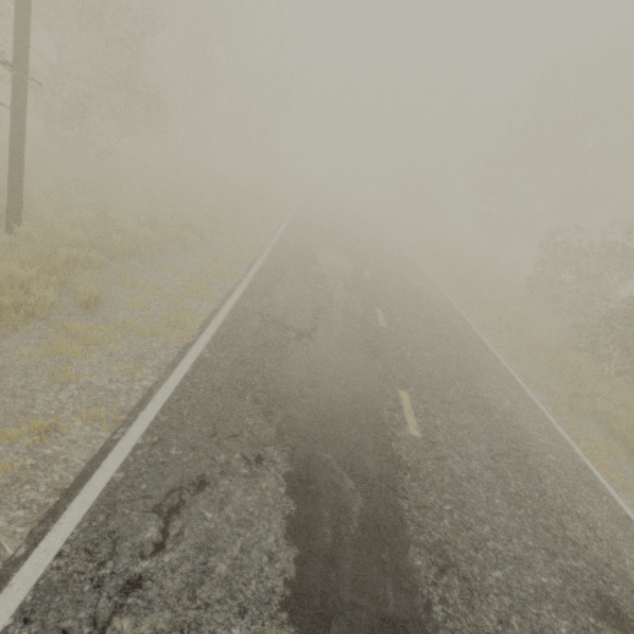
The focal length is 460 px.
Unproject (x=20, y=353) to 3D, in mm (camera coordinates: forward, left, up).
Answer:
(6058, 3915, -497)

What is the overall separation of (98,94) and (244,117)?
2091 cm

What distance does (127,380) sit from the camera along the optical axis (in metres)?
6.32

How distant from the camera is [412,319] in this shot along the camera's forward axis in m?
13.1

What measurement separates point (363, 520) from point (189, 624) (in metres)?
2.12

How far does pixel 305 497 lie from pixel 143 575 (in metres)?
1.85

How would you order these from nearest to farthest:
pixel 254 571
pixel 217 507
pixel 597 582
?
pixel 254 571 → pixel 217 507 → pixel 597 582

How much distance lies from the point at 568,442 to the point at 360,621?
270 inches

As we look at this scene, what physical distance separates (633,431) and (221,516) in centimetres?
1029

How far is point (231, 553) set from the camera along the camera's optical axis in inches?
154

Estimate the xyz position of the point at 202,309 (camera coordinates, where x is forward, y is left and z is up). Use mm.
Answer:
(9538, 2349, 113)

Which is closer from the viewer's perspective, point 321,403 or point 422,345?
point 321,403

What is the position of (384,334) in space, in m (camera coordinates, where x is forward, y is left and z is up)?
(11.04, -1.62, -0.45)

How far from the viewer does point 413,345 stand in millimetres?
10959

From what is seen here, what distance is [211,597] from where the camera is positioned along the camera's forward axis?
11.4ft

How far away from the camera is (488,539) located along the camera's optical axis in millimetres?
5138

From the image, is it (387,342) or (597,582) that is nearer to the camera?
(597,582)

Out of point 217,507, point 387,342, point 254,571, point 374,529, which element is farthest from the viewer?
point 387,342

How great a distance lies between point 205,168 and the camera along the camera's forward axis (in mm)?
33332

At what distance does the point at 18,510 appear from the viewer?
12.7 feet

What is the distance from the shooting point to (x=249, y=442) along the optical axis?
551 cm
